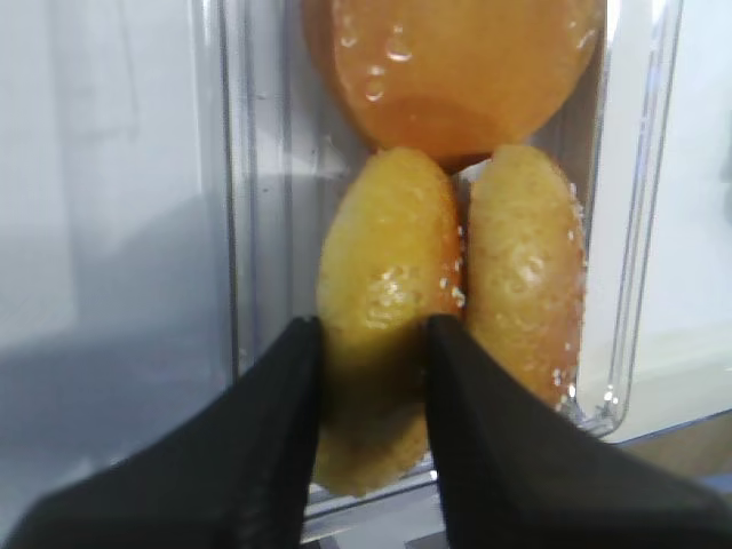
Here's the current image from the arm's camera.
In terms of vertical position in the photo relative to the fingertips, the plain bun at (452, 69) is further up.
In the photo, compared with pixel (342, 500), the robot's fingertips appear higher.
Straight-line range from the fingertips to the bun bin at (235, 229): 7.8 cm.
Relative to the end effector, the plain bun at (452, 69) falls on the right.
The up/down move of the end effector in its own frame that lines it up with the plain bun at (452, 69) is 5.9 cm up.
